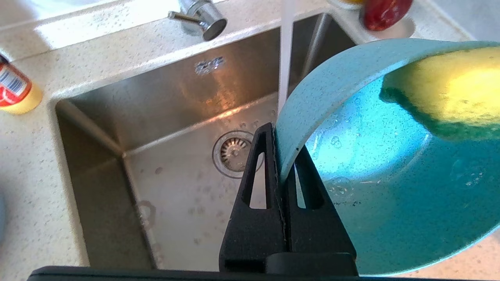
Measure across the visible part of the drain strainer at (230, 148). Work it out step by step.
Real size ≈ 10.7 cm
Endpoints: (224, 174), (236, 130)
Size in pixels = sqrt((236 - 224)^2 + (174 - 130)^2) = 46 px
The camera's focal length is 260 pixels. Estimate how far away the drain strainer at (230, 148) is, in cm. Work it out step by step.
Depth = focal length * real size / size in pixels = 260 * 10.7 / 46 = 60.5 cm
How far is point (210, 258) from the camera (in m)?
0.493
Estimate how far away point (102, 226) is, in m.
0.351
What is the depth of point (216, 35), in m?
0.419
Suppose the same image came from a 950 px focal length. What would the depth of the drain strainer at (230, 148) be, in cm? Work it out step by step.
Depth = focal length * real size / size in pixels = 950 * 10.7 / 46 = 221.0 cm
